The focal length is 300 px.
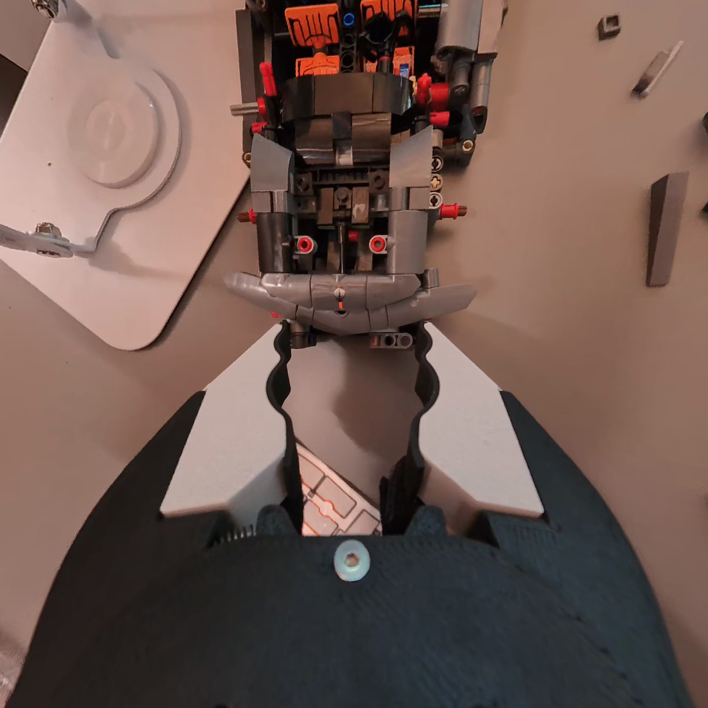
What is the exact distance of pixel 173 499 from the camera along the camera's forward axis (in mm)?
62

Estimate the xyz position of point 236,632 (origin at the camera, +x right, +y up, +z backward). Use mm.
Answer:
(-16, -39, -42)

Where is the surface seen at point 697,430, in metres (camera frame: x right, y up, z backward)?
(0.166, -0.037, -0.144)

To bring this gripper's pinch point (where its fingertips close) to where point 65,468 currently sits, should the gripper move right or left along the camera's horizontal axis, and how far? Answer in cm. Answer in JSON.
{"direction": "left", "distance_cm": 20.2}

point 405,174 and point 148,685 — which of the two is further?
point 405,174

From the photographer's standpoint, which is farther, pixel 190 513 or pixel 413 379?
pixel 413 379

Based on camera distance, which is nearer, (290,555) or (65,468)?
(290,555)

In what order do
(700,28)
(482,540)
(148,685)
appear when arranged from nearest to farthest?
(148,685), (482,540), (700,28)

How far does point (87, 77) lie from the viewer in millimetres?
182

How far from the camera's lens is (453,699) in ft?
0.120

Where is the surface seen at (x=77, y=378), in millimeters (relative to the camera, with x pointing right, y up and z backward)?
(-189, -17, -203)

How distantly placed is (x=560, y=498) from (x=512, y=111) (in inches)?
7.10

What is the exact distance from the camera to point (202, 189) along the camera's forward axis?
0.177 metres

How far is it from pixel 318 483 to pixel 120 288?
17.6cm

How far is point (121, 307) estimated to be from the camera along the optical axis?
7.51 inches

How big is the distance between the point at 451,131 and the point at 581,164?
6.6 centimetres

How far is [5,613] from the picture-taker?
0.224 meters

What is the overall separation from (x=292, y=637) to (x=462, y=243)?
0.545 feet

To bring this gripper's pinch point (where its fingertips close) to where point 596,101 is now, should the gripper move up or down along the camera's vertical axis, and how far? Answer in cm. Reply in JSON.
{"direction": "up", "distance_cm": 10.7}

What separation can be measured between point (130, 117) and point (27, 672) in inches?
9.51

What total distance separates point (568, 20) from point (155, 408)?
12.21 inches

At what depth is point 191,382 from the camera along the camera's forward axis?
0.620ft

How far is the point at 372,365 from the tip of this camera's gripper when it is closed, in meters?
0.030

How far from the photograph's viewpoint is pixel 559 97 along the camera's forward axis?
0.480 ft

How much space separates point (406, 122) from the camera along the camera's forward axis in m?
0.125

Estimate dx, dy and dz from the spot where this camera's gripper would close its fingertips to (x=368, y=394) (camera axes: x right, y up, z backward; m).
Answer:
(0.008, -0.039, -0.019)

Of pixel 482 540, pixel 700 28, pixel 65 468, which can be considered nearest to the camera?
pixel 482 540
